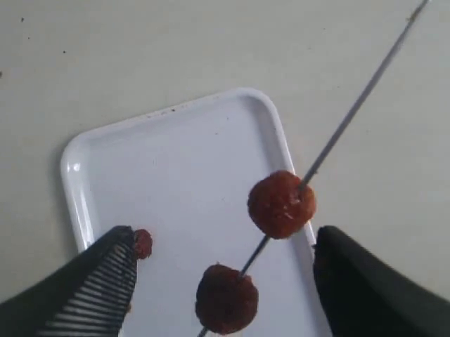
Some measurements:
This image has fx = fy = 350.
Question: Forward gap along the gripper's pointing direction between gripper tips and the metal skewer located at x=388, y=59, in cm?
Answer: 19.8

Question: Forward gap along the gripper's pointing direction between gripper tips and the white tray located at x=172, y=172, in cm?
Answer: 17.7

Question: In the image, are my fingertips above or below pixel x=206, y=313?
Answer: above

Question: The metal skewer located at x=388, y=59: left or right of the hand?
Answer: right

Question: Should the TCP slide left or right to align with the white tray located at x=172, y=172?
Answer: left

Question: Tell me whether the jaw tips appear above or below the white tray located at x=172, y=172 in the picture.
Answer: below

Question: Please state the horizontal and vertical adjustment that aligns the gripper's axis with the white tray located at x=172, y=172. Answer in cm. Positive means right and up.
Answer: -4.4, -4.6

